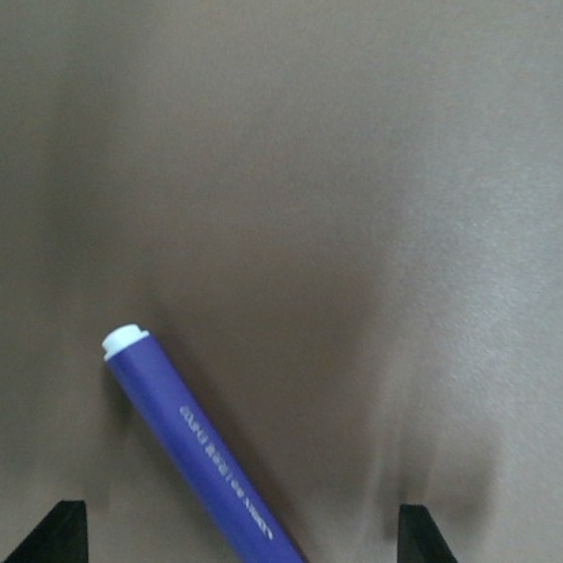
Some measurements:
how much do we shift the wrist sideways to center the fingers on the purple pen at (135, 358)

3.0 cm to the left

